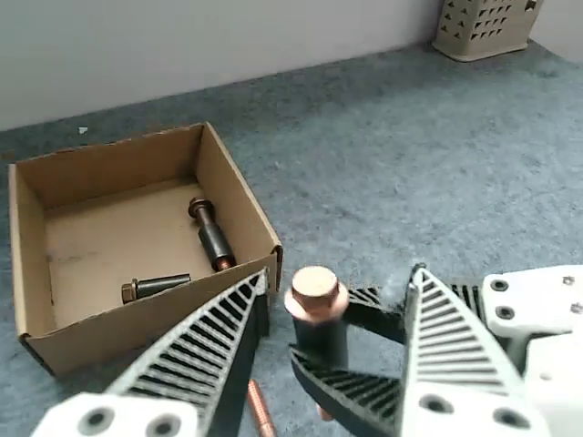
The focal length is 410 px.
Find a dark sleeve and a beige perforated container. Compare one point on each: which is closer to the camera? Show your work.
Dark sleeve: pixel (321, 344), depth ≈ 13.6 cm
Beige perforated container: pixel (479, 23), depth ≈ 54.4 cm
Depths: 13.6 < 54.4
Closer: dark sleeve
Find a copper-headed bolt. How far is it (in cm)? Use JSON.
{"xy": [313, 290], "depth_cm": 12.8}
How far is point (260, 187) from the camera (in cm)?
37.4
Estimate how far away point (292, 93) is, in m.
0.494
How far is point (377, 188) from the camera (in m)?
0.383
